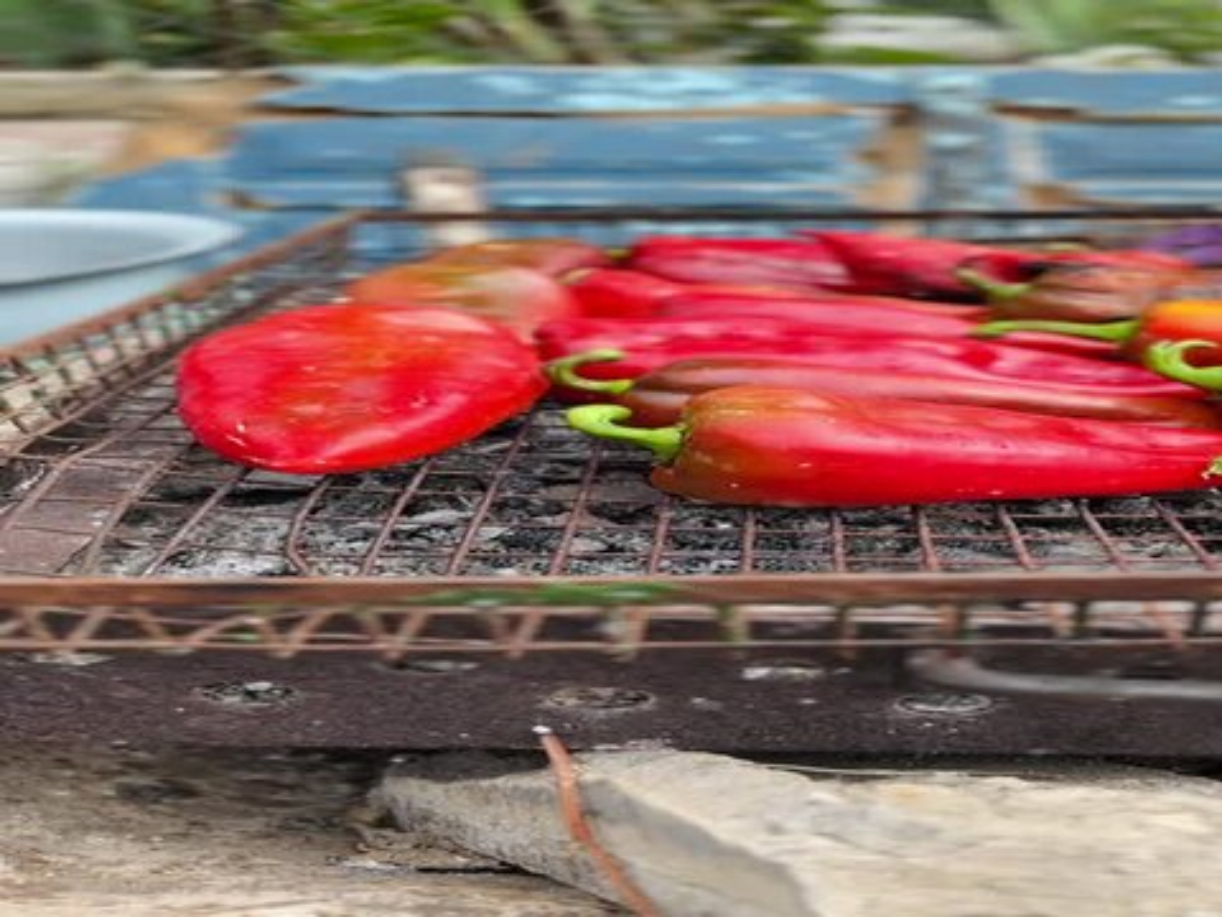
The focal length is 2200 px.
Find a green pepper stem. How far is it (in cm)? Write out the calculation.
Location: (1062, 329)
Opposite edges: (976, 327), (1139, 329)
Span in pixels = √((1139 - 976)² + (329 - 327)²) = 163 px
Physical span ≈ 5.3 cm
Depth = focal length × physical span / span in pixels = 2200 × 5.3 / 163 = 71.5 cm
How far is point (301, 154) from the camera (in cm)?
99.1
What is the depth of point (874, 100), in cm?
98.7
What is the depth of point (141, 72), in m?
1.01
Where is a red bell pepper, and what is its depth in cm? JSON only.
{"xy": [902, 452], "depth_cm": 61.7}
